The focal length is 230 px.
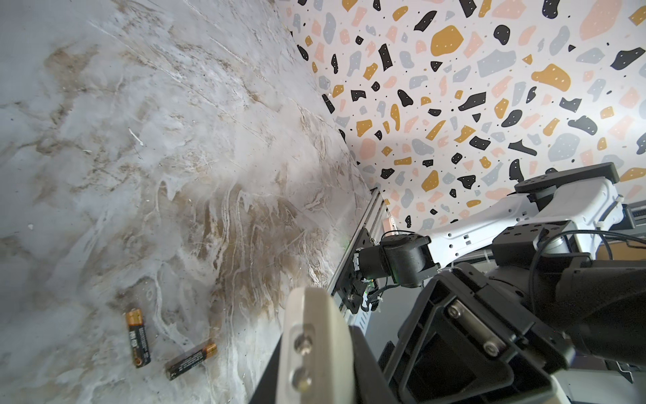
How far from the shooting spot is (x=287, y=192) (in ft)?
1.289

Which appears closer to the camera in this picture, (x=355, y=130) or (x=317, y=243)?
(x=317, y=243)

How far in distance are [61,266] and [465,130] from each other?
0.756 meters

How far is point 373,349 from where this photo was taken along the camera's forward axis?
451 millimetres

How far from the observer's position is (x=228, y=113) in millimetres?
342

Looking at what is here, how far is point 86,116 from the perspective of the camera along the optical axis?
0.208 meters

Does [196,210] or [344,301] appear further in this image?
[344,301]

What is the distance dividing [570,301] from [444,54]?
580 millimetres

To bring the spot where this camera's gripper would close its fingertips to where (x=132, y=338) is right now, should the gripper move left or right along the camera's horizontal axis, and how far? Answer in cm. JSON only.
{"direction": "left", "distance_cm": 15.3}

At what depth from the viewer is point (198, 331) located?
0.229 meters

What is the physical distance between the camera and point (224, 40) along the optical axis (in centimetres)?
38.0

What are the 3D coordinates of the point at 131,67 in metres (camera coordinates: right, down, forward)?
(-0.209, -0.151, 0.253)

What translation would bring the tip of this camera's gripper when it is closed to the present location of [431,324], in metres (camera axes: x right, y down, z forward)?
(0.067, 0.010, 0.039)

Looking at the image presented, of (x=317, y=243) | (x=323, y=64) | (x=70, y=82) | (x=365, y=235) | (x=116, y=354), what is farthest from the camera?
(x=323, y=64)

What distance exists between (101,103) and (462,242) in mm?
506

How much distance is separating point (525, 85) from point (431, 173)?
0.264 m

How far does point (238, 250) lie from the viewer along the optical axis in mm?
289

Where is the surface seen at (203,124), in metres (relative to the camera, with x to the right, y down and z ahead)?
(-0.154, -0.110, 0.303)

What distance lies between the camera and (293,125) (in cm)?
46.7

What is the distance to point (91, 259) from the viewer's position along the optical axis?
184mm

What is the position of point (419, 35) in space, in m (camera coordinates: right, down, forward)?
(0.241, -0.398, 0.545)

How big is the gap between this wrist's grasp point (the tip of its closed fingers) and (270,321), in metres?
0.226

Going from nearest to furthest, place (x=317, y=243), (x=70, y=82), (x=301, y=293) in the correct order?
(x=301, y=293), (x=70, y=82), (x=317, y=243)

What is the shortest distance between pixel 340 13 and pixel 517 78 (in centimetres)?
44.6

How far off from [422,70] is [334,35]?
248 mm

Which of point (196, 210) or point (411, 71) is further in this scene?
point (411, 71)

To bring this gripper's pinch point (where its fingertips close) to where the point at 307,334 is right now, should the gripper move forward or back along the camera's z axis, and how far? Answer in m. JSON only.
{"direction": "back", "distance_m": 0.030}
